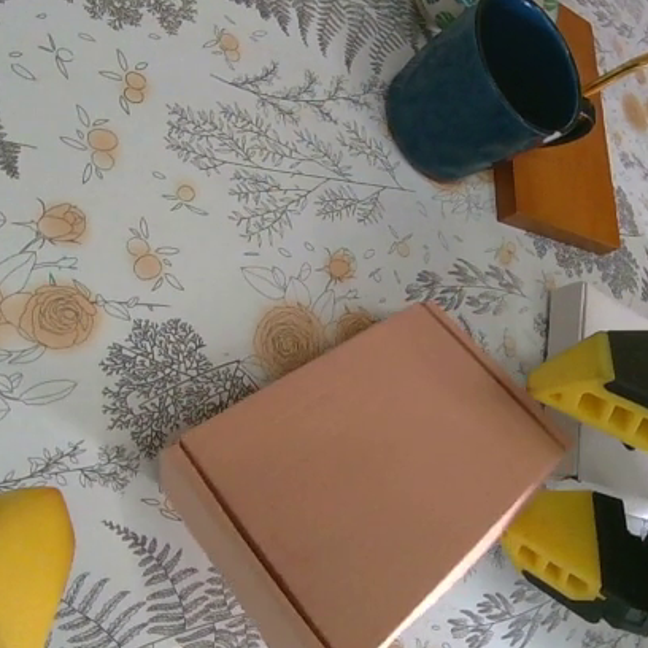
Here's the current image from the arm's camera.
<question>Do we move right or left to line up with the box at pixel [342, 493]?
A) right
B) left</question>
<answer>B) left</answer>
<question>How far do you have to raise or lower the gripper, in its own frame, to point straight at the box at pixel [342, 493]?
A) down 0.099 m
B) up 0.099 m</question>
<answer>A) down 0.099 m</answer>
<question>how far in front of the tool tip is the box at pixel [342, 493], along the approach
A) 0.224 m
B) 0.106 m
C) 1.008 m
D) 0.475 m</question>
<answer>B) 0.106 m</answer>
